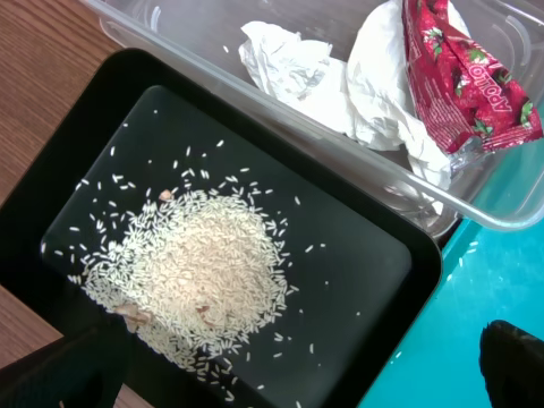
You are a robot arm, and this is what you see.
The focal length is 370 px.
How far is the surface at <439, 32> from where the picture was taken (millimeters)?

Around 207 mm.

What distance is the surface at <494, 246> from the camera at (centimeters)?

About 25 cm from the camera.

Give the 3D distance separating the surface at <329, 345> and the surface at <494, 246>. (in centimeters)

Roughly 14 cm in a straight line.

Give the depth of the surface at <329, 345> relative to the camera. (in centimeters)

26 cm, roughly.

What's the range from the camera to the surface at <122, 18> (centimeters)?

21 cm or so.

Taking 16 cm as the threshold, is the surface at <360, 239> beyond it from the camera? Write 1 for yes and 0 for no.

1

